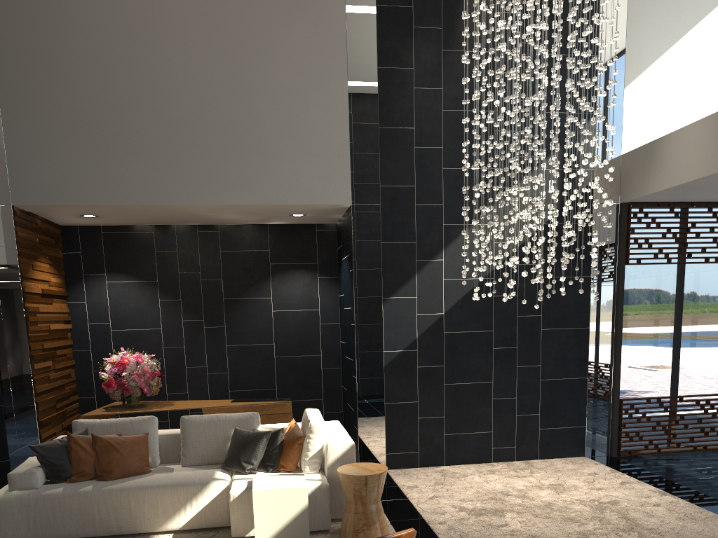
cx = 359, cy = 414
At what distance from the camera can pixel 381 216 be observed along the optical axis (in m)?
6.18

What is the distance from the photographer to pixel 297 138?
5941 mm

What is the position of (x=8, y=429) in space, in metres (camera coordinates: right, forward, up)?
(-3.45, 5.96, -0.15)

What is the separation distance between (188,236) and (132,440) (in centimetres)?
310

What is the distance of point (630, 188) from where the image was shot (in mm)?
6345

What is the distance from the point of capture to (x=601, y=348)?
22.2ft

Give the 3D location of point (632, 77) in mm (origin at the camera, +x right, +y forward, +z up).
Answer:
(2866, 6345, 3537)

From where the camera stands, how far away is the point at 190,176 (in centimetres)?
585

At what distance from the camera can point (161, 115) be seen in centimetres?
573

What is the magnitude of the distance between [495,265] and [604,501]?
246 centimetres

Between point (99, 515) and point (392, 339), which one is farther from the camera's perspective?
point (392, 339)

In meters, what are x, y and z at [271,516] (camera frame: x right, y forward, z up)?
(-0.64, 4.43, -0.75)

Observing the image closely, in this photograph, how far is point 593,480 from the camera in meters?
5.97

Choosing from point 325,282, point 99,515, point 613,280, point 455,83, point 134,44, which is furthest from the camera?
point 325,282

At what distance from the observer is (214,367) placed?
7430 millimetres

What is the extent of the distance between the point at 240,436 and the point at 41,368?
248 cm

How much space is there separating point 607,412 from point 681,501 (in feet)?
5.99

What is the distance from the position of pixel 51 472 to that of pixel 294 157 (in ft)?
12.1

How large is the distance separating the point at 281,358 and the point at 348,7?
12.3 ft

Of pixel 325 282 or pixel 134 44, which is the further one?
pixel 325 282

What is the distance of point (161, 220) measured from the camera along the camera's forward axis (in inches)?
266

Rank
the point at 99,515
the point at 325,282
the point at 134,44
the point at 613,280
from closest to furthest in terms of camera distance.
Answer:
1. the point at 99,515
2. the point at 134,44
3. the point at 613,280
4. the point at 325,282

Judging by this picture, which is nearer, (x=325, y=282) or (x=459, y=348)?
(x=459, y=348)
